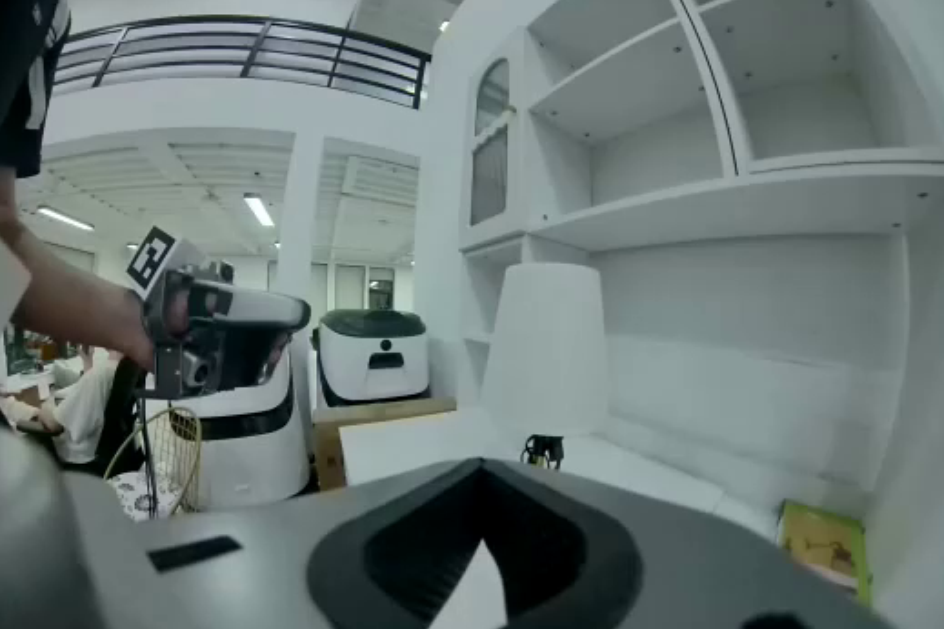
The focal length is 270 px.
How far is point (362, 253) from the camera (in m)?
3.57
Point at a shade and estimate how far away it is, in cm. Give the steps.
Location: (544, 384)
Edge pixels: (544, 264), (544, 433)
Size in pixels = 433 - 264 = 169 px
Real size: about 16.9 cm
Distance from the camera = focal length * real size / size in pixels = 270 * 16.9 / 169 = 27.0 cm
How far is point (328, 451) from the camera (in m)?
0.78
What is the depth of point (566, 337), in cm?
26.6
